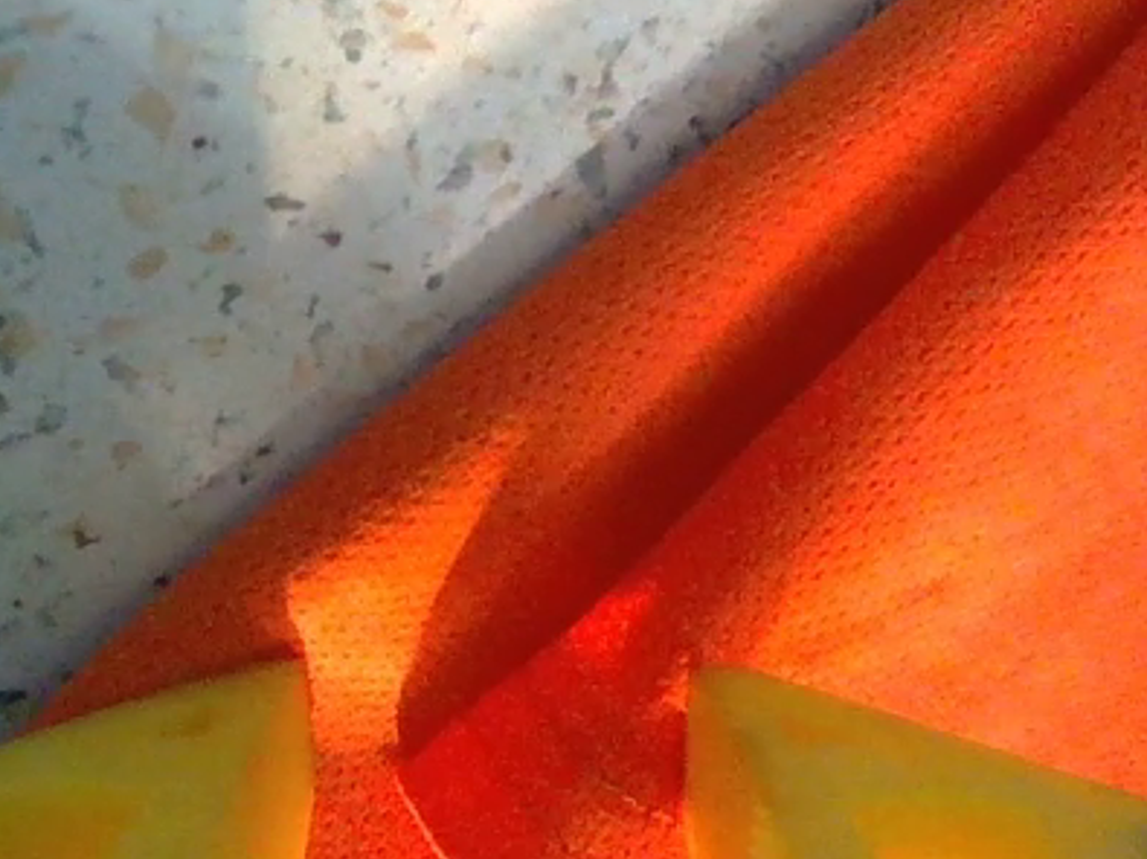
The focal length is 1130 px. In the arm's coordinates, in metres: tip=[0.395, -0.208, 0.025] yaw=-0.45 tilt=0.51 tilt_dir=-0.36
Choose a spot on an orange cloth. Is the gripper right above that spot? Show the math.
Orange cloth: pixel (945, 285)
Going straight down, the gripper lands at: (466, 688)
Gap right in the image: about 0.045 m
Gap up in the image: about 0.031 m
Image right, in the arm's axes = (cos(yaw), sin(yaw)) = (cos(-0.45), sin(-0.45)) = (0.900, -0.435)
Image up, in the arm's axes = (-sin(yaw), cos(yaw)) = (0.435, 0.900)
Move = gap right * image right + gap up * image up = 0.045 * (0.900, -0.435) + 0.031 * (0.435, 0.900) = (0.054, 0.008) m
Goal = tip + move = (0.395, -0.208) + (0.054, 0.008) = (0.449, -0.200) m
Distance to move = sqrt(0.054^2 + 0.008^2) = 0.055 m
Lined up (within 0.02 m)? 0.055 >= 0.02, so no
